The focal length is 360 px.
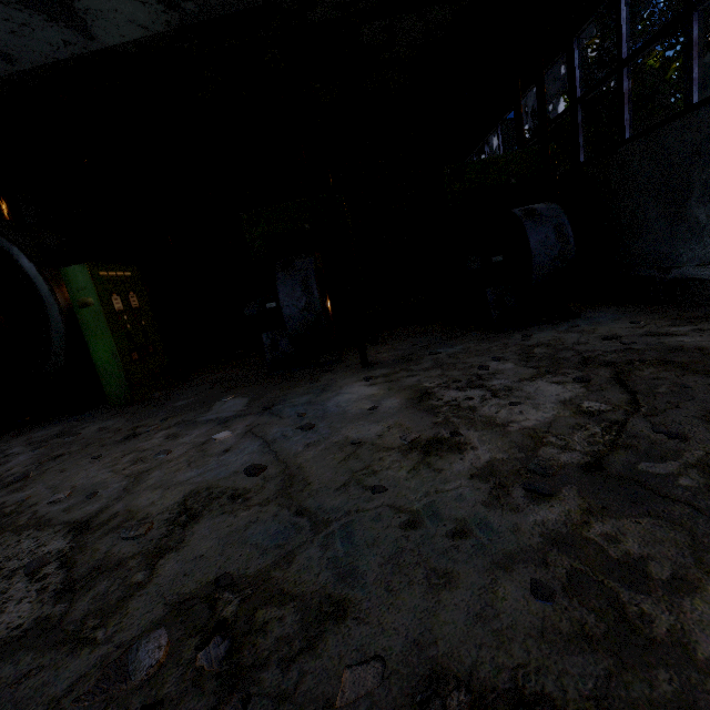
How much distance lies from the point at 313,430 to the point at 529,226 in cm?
459

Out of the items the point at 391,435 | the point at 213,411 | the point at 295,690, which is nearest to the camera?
the point at 295,690

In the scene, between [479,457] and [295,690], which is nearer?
[295,690]

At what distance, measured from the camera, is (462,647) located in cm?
131

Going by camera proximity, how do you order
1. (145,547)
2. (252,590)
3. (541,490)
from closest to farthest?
(252,590) → (541,490) → (145,547)

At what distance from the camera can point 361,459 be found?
9.15 ft

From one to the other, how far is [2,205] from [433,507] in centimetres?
935

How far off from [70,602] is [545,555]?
2.47 meters

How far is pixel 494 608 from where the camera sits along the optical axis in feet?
4.69

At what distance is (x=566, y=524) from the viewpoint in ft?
5.81

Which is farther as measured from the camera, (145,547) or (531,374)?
(531,374)

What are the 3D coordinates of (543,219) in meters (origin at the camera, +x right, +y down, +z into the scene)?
(2.92, -2.11, 5.52)

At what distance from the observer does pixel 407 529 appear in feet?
6.41

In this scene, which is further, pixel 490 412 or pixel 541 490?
pixel 490 412

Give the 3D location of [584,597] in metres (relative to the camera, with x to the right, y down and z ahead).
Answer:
(0.90, 0.96, 1.40)

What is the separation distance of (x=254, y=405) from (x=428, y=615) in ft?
12.1

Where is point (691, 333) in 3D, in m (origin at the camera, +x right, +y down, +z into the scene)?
(3.85, -0.25, 4.06)

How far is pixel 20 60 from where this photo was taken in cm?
720

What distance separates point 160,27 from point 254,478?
361 inches

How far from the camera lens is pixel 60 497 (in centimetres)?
317

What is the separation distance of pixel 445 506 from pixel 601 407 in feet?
5.53

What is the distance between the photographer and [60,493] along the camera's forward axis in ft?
10.6

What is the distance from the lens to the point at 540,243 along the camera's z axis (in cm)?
543
